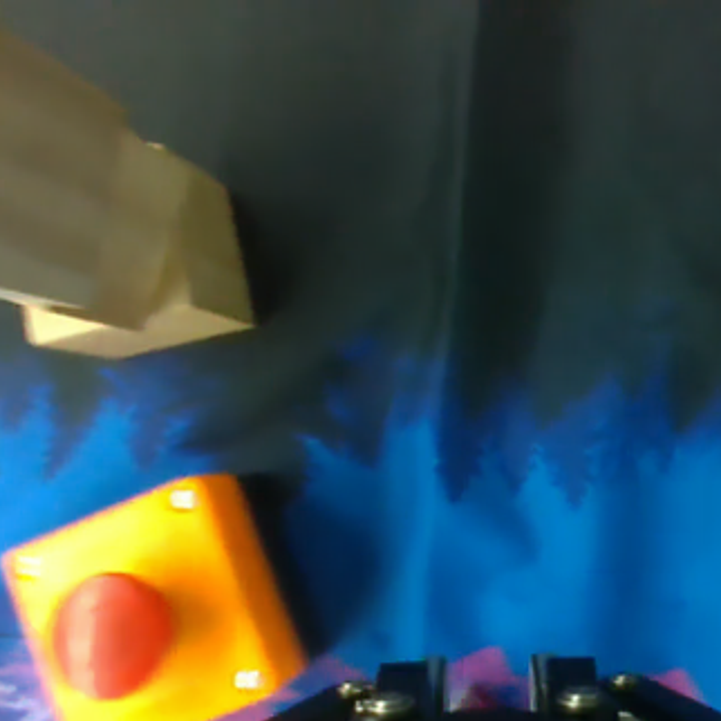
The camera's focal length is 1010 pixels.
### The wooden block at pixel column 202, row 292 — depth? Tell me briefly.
Around 0.363 meters.

